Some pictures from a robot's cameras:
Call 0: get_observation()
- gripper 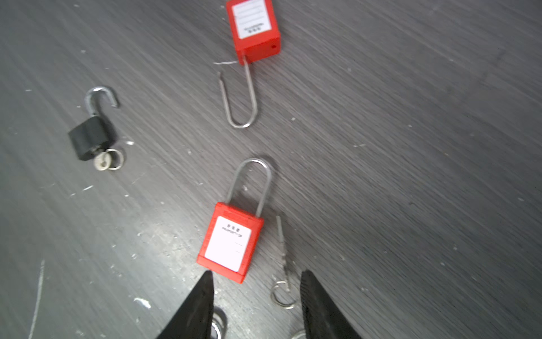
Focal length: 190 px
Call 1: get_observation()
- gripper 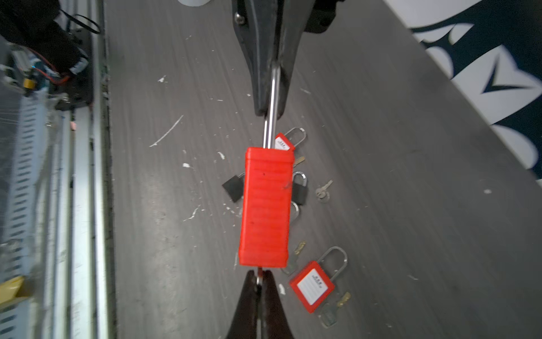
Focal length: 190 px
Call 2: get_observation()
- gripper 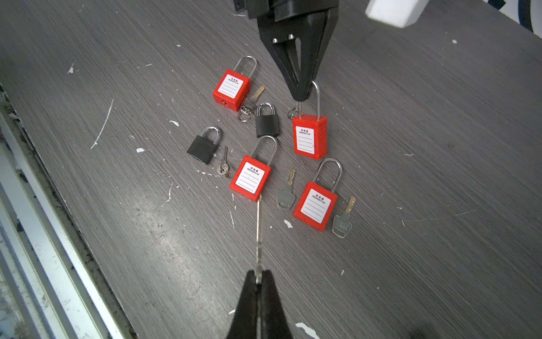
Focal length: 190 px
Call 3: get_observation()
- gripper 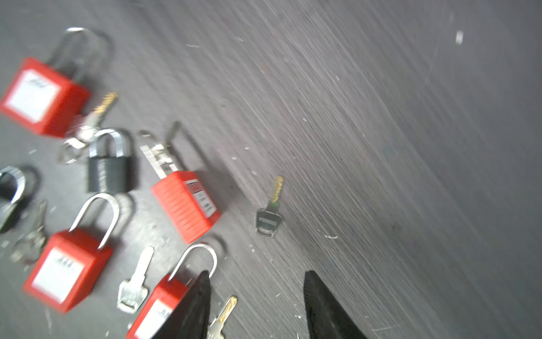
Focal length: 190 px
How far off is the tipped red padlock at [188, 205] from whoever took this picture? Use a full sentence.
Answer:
The z-distance from the camera to the tipped red padlock at [188, 205] is 132 mm.
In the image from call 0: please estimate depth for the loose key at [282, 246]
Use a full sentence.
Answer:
The camera's distance to the loose key at [282, 246] comes out to 155 mm.
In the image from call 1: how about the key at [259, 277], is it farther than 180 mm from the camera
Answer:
Nope
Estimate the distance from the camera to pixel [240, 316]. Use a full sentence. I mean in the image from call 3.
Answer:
From where the picture was taken, pixel [240, 316] is about 170 mm away.
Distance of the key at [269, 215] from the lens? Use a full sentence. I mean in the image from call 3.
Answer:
The depth of the key at [269, 215] is 172 mm.
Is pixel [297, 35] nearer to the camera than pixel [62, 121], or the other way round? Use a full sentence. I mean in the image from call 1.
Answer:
Of pixel [297, 35] and pixel [62, 121], the one nearer the lens is pixel [297, 35].
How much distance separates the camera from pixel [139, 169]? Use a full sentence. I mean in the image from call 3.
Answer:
Looking through the camera, pixel [139, 169] is about 168 mm away.
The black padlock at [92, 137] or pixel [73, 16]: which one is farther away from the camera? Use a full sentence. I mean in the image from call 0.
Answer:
For the black padlock at [92, 137] versus pixel [73, 16], the deeper object is pixel [73, 16].
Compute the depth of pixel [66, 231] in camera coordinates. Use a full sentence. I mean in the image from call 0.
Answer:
Looking through the camera, pixel [66, 231] is about 182 mm away.
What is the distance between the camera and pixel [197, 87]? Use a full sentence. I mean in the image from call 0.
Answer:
The estimated depth of pixel [197, 87] from the camera is 183 mm.
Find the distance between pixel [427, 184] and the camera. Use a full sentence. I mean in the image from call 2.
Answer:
The depth of pixel [427, 184] is 252 mm.
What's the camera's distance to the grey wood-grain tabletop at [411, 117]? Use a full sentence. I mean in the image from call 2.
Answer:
The image puts the grey wood-grain tabletop at [411, 117] at a depth of 277 mm.
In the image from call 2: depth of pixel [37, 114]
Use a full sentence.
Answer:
The camera is separated from pixel [37, 114] by 295 mm.
